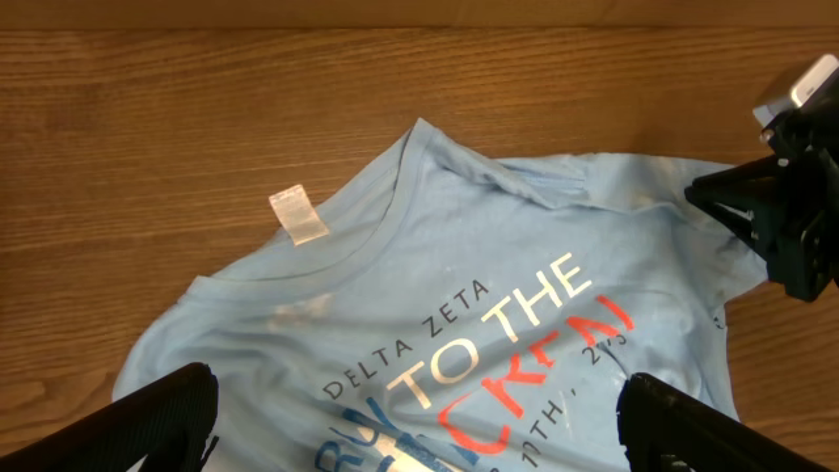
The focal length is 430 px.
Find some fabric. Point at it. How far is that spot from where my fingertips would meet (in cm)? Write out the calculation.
Where the fingertips would meet: pixel (415, 388), depth ≈ 9.5 cm
Fabric: pixel (424, 342), depth ≈ 31.9 cm
Ahead = object depth - fingertip depth = 31.9 - 9.5 = 22.4 cm
Right of the fingertips ≈ 0.4 cm
Down from the fingertips ≈ 4.5 cm
Distance = √(ahead² + right² + down²) = √(22.4² + 0.4² + 4.5²) = 22.9 cm
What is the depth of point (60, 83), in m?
0.313
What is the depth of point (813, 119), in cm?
22.8
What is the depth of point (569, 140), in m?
0.380
